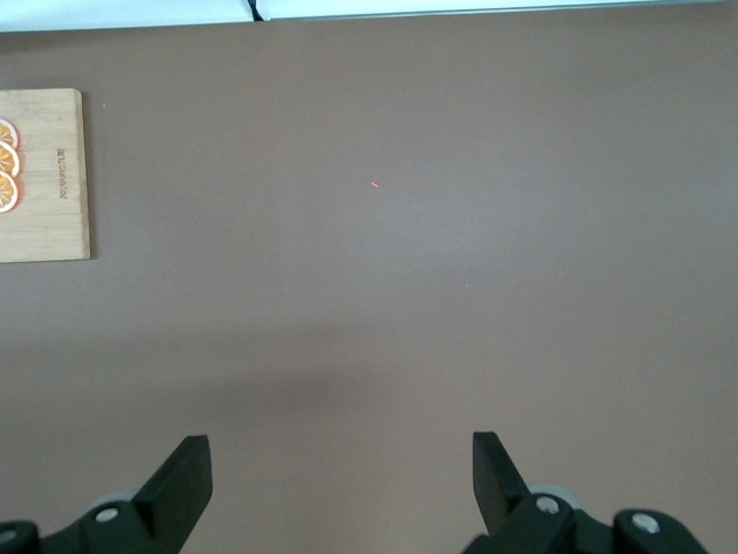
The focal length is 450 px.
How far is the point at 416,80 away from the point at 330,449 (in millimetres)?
548

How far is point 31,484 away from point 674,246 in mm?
1001

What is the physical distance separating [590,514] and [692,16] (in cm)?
73.5

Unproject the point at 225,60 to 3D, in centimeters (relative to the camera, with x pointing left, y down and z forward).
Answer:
(21.0, -31.3, 63.5)

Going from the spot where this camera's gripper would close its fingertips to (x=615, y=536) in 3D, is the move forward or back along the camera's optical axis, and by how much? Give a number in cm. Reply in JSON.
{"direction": "back", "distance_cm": 6.6}

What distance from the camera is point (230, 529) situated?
25.70 inches

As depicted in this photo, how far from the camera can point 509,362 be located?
647mm

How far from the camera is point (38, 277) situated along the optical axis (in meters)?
0.641

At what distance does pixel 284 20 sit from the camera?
634mm

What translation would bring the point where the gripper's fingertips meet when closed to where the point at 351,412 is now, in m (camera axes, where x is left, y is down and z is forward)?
(0.019, 0.135, 0.485)

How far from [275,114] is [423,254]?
292 millimetres

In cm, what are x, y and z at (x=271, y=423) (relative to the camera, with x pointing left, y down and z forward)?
(14.6, 21.0, 64.9)

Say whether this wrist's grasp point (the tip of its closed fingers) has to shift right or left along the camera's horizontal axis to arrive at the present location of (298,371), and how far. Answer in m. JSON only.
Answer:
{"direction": "left", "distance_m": 0.096}

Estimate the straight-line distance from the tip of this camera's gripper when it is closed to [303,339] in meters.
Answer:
0.491

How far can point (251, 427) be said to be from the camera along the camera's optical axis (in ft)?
2.128

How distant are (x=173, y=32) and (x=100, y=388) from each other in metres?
0.525

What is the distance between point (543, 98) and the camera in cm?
63.7

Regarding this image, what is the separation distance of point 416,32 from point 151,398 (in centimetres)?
65.3

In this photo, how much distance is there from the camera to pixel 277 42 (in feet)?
2.082

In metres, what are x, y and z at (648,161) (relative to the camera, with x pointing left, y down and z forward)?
(-0.401, -0.171, 0.640)

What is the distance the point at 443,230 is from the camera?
0.642 m

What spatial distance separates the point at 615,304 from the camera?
2.118ft
